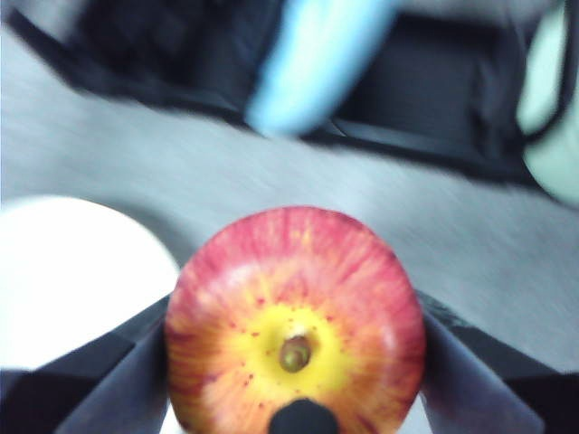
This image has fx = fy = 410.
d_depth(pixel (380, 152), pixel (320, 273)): 18.5 cm.
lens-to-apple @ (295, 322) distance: 9.0 cm.
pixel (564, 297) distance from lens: 23.4 cm.
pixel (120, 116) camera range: 31.7 cm.
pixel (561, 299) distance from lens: 23.4 cm.
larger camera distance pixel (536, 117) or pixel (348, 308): Pixel (536, 117).
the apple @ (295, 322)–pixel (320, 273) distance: 1.2 cm.
